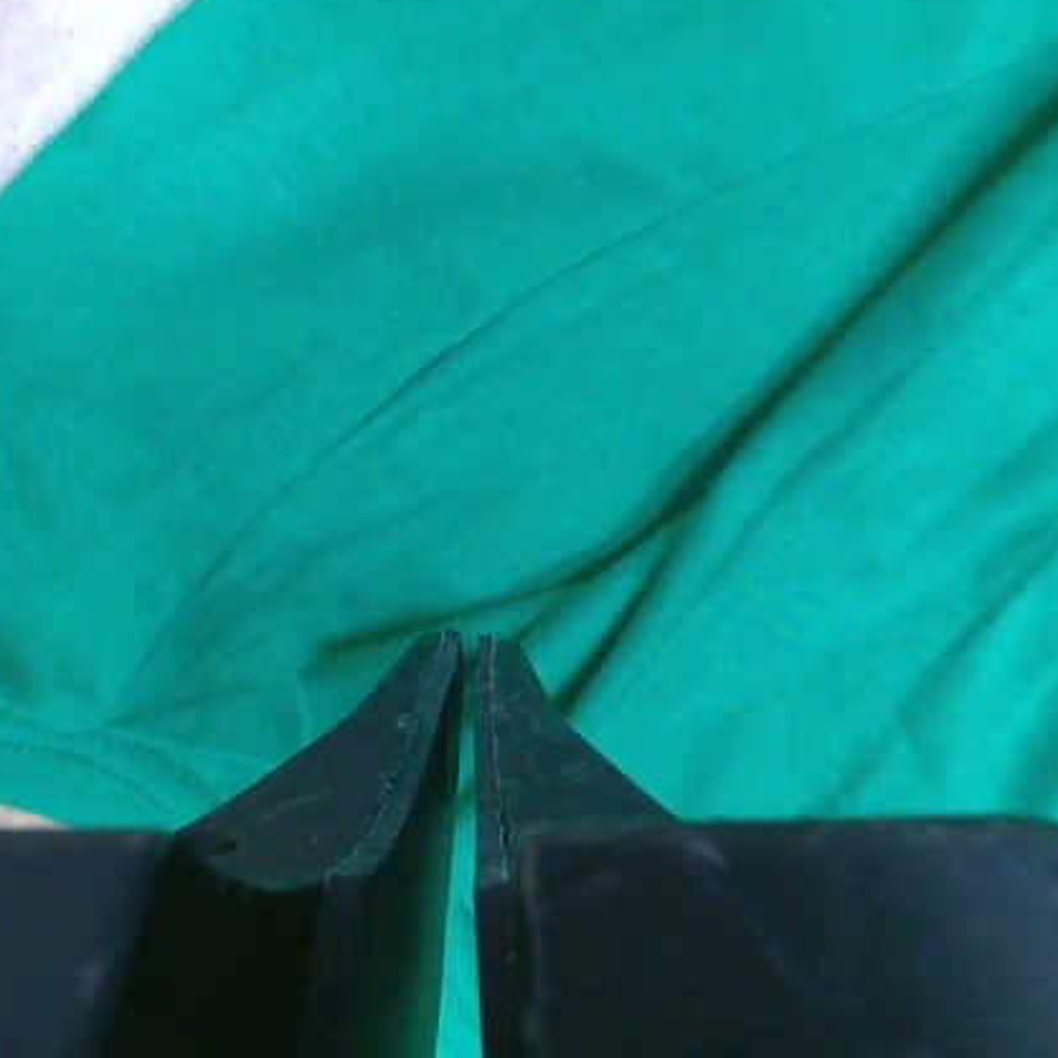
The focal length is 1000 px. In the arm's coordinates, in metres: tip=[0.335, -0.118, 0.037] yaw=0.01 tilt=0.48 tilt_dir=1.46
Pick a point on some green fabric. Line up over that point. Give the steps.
Green fabric: pixel (780, 320)
Going straight down, the gripper lands at: (465, 602)
Gap right in the image ~ 0.049 m
Gap up in the image ~ 0.046 m
Image right, in the arm's axes = (cos(yaw), sin(yaw)) = (cos(0.01), sin(0.01)) = (1.000, 0.010)
Image up, in the arm's axes = (-sin(yaw), cos(yaw)) = (-0.010, 1.000)
Move = gap right * image right + gap up * image up = 0.049 * (1.000, 0.010) + 0.046 * (-0.010, 1.000) = (0.049, 0.046) m
Target = tip + move = (0.335, -0.118) + (0.049, 0.046) = (0.384, -0.072) m
Length of the move = sqrt(0.049**2 + 0.046**2) = 0.067 m
Lined up to begin with (within 0.02 m)? 0.067 >= 0.02, so no
